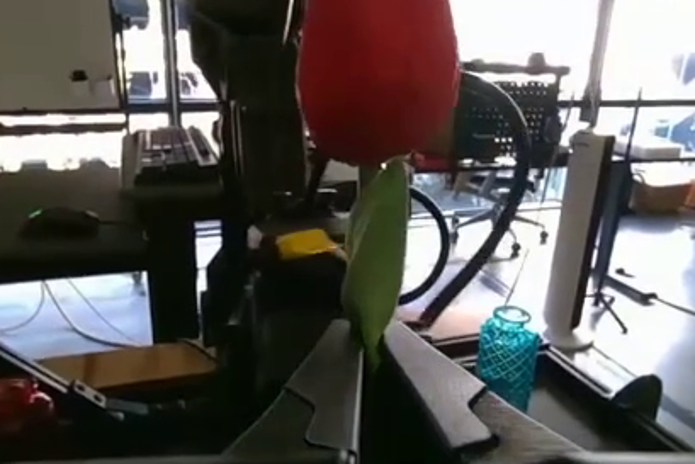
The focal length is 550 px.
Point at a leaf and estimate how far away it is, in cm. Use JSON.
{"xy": [381, 209], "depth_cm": 10.0}
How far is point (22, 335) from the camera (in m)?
2.193
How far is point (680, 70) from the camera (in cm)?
421.8
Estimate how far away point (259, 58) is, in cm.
32.6
